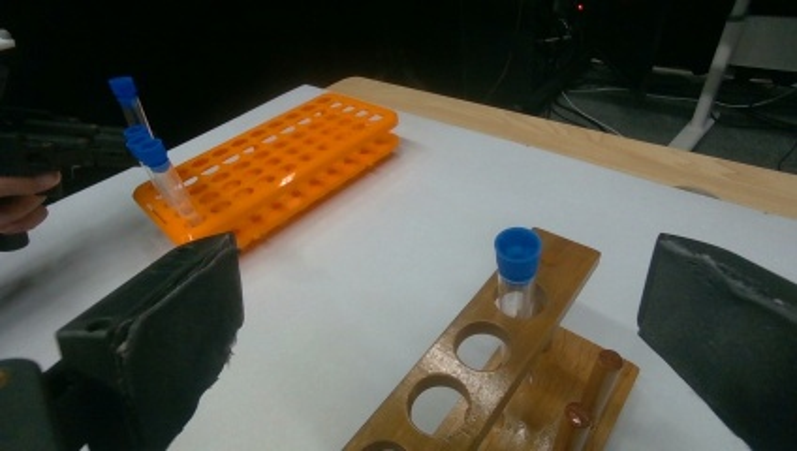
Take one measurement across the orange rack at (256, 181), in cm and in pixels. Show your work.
Real size ≈ 23.9 cm
Edge pixels: (163, 231), (395, 115)
Size in the image = sqrt((395 - 163)^2 + (231 - 115)^2) = 259 px
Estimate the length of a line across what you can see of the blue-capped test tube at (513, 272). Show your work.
Real size ≈ 1.3 cm
Edge pixels: (499, 272), (536, 272)
Size in the image = 536 - 499 = 37 px
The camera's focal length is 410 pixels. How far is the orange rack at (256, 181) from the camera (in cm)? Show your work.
Depth = focal length * real size / size in the image = 410 * 23.9 / 259 = 37.8 cm
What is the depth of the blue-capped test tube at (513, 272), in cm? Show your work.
Depth = focal length * real size / size in the image = 410 * 1.3 / 37 = 14.4 cm
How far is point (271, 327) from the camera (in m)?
0.293
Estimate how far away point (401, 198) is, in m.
0.390
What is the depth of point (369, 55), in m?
1.678
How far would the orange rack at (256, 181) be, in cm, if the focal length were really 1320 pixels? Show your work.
Depth = focal length * real size / size in the image = 1320 * 23.9 / 259 = 121.8 cm
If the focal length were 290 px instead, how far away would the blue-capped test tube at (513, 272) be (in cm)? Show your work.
Depth = focal length * real size / size in the image = 290 * 1.3 / 37 = 10.2 cm
